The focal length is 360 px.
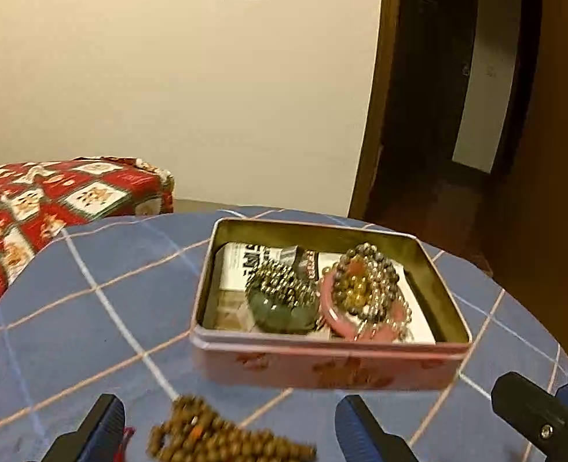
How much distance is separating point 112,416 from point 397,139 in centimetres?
306.9

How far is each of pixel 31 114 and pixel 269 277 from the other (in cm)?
171.5

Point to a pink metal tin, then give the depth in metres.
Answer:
(329, 360), 0.213 metres

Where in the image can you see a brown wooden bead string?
(230, 447)

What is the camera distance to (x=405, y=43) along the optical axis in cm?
247.2

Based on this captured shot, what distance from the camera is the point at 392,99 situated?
2.700 meters

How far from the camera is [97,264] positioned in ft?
0.998

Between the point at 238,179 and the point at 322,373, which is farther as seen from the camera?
the point at 238,179

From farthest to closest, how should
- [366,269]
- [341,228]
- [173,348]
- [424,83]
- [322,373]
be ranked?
[424,83] → [341,228] → [366,269] → [173,348] → [322,373]

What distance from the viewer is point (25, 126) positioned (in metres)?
1.376

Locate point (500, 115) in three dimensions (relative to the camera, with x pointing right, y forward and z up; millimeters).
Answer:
(1930, 2633, 1112)

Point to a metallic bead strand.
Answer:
[279, 277]

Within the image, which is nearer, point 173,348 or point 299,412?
point 299,412

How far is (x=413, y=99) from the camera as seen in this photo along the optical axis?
2.682 meters

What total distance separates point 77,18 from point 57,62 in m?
0.228

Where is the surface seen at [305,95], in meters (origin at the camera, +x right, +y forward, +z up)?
(0.094, 1.299, 0.519)

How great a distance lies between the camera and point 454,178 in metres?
2.934

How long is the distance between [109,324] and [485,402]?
0.309m

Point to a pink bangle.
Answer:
(345, 320)

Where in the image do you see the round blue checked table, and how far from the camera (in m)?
[86,324], 0.242 m

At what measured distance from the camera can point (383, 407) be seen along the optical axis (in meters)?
0.219

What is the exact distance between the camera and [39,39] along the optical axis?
1.166 metres
